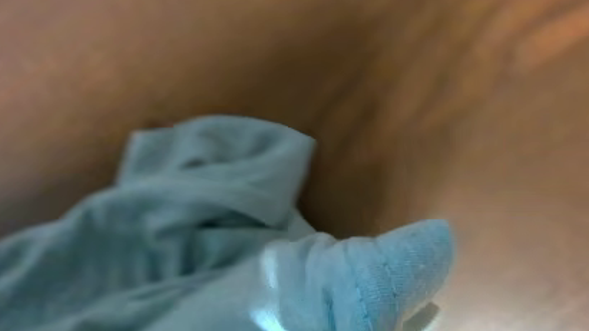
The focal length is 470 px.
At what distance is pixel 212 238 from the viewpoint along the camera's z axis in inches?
11.32

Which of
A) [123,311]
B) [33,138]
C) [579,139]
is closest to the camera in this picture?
[579,139]

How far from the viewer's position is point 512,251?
260mm

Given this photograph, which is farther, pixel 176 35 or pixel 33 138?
pixel 33 138

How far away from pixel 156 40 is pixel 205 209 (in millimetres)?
116

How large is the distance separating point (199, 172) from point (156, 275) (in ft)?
0.231

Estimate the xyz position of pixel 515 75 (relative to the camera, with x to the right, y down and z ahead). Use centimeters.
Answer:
(12.6, -5.2, 25.5)

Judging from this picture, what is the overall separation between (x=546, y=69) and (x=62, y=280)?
327 mm

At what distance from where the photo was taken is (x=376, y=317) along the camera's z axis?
8.8cm

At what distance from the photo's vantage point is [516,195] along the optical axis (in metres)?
0.258

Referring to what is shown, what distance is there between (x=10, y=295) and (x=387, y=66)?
0.943 feet

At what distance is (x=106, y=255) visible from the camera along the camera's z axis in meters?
0.308

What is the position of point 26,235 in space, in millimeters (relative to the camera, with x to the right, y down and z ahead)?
(-177, 48, 330)

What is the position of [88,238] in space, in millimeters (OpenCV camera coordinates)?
(-129, 47, 309)

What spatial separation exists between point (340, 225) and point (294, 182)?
0.040 m

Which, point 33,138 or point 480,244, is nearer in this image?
point 480,244

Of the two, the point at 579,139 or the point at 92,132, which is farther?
the point at 92,132

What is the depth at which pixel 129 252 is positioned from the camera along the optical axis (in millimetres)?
304

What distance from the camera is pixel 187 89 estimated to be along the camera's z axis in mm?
313

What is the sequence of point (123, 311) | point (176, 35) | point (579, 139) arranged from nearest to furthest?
point (579, 139) → point (123, 311) → point (176, 35)

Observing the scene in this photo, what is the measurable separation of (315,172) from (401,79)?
7.7cm

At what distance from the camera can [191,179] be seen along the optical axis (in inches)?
11.60

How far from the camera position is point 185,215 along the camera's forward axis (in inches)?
11.41
